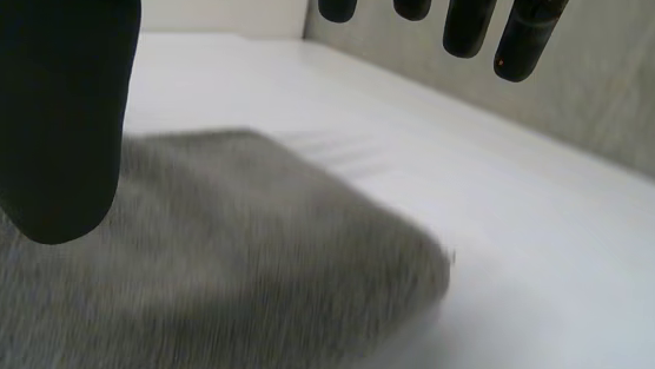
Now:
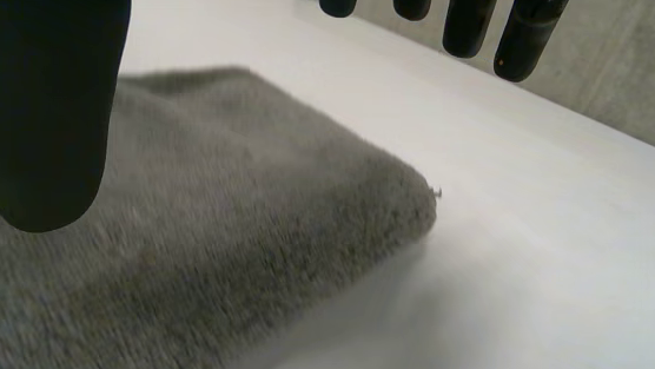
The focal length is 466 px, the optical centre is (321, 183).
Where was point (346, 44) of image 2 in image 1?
[353, 90]
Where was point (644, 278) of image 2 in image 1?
out of view
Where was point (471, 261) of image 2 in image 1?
[489, 326]
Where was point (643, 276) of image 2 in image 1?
out of view
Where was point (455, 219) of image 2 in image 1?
[470, 279]
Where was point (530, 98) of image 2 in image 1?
[537, 138]
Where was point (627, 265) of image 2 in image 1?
[649, 323]
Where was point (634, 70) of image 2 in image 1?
[640, 109]
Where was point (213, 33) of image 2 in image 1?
[222, 85]
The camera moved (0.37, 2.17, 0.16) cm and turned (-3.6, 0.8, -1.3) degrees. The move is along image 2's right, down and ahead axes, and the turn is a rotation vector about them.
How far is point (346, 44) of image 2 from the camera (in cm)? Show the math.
Match in image 1: (353, 90)
Lens distortion: small
Without the rotation = (353, 90) rotated by (3.6, -0.8, 1.3) degrees = (349, 60)
Parallax in y = 60 - 44 = 16 px
Pixels from centre = 60 - 183 = -123 px
Depth = (focal length × move down - pixels from centre × move ahead) / parallax = (466 × 2.17 - (-123) × 0.16) / 16 = (1011.22 - (-19.68)) / 16 = 1030.9 / 16 = 64.4 cm
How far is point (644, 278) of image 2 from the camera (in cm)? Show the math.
Match in image 1: out of view, so can't triangulate
Depth by eye ≈ 28.9 cm
